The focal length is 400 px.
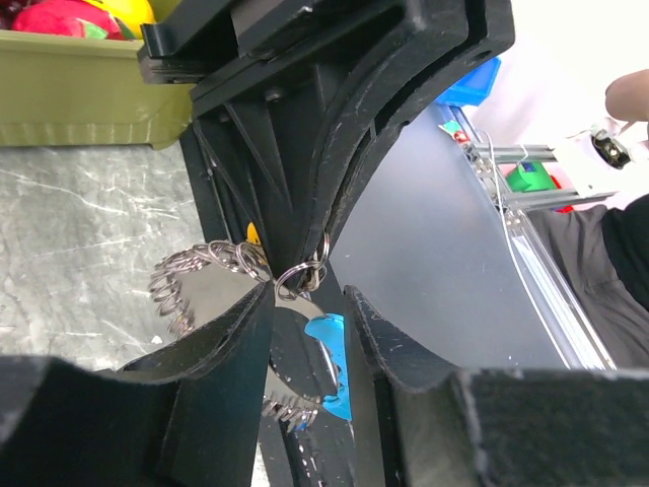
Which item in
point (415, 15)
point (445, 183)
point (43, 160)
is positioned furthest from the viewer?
point (445, 183)

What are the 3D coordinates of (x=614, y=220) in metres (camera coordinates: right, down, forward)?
(0.685, -0.060, 0.924)

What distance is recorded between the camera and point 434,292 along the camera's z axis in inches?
22.74

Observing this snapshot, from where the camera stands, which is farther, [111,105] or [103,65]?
[111,105]

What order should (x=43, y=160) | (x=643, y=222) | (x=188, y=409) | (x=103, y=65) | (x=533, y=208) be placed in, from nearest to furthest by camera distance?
(x=188, y=409) → (x=103, y=65) → (x=43, y=160) → (x=533, y=208) → (x=643, y=222)

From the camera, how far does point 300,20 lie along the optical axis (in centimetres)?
9.1

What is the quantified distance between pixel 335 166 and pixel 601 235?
102.7cm

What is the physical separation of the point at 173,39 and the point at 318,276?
9.8 cm

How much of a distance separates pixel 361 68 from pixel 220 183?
0.45 meters

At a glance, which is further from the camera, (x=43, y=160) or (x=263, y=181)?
(x=43, y=160)

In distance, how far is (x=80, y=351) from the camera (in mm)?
366

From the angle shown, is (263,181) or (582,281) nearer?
(263,181)

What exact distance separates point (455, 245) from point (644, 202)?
574 millimetres

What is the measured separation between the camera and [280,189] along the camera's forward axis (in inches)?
5.71

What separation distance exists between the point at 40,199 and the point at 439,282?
1.687 feet

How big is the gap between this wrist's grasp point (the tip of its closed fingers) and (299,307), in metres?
0.03

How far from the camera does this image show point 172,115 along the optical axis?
1.474 feet

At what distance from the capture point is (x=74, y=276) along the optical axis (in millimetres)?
394

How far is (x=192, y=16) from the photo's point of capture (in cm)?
11.2

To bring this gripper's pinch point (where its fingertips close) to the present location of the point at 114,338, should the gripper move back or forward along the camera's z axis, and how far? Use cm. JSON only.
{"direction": "forward", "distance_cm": 23.3}

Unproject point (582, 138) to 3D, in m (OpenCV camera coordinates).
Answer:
(0.566, -0.235, 0.858)

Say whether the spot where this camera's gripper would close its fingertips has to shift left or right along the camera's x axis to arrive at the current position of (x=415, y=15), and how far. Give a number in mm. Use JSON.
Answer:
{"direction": "right", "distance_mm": 24}

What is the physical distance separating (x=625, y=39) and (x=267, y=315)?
5.134ft

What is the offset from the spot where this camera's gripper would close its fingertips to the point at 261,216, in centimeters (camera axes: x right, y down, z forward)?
(-2.0, -3.0, 1.4)

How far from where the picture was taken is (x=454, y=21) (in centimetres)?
8.6

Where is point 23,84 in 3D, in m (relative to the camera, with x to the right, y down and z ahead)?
(-0.260, -0.140, 0.342)

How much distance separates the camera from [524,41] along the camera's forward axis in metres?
1.29
